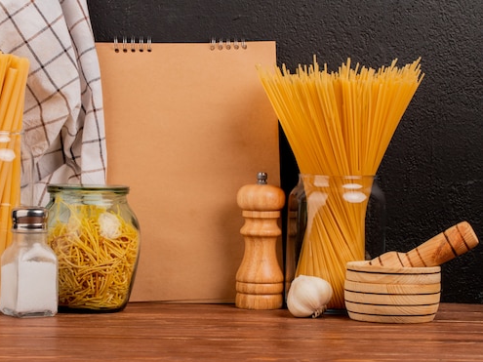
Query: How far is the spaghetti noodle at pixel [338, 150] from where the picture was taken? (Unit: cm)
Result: 133.3 cm, roughly.
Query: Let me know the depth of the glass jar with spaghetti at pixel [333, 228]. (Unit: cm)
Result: Roughly 133.9 cm from the viewpoint.
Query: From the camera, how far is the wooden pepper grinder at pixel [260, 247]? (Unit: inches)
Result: The depth is 54.4 in.
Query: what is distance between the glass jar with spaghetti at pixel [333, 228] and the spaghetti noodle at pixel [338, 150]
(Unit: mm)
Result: My estimate is 80 mm.
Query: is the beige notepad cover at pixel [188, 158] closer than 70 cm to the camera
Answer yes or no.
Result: no
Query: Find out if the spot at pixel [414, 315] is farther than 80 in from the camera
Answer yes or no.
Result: no
